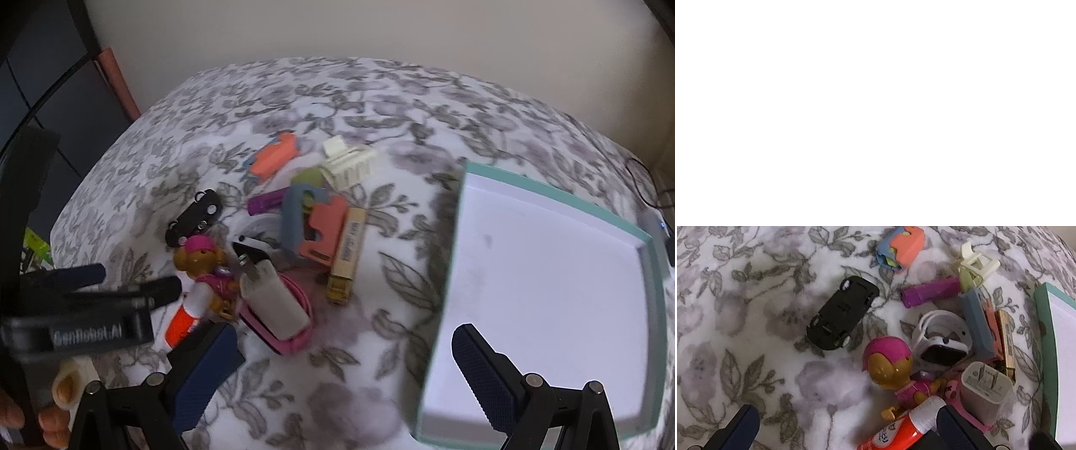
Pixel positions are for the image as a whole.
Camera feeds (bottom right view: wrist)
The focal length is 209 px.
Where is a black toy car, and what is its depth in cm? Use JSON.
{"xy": [843, 313], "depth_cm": 17.5}
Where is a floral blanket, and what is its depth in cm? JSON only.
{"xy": [712, 304], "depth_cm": 21.0}
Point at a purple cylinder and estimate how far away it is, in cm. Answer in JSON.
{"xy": [931, 290], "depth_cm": 19.6}
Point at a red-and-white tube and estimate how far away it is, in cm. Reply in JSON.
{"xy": [894, 441], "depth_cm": 13.1}
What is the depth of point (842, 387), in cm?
17.8
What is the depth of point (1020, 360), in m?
0.18
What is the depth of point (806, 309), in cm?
20.3
